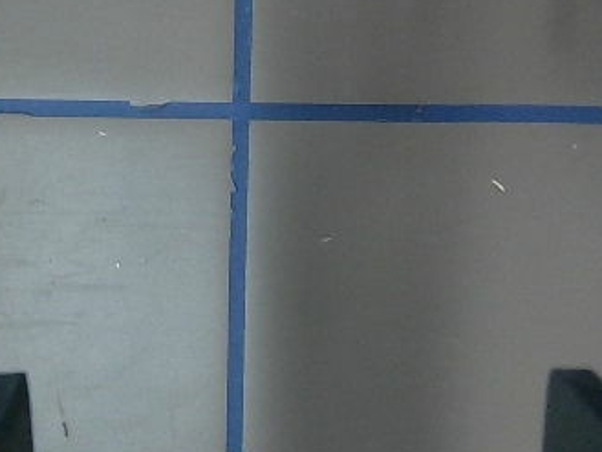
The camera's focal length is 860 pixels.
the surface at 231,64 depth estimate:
19 inches
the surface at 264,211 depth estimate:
19 inches
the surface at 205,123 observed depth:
19 inches
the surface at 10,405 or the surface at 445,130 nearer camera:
the surface at 10,405
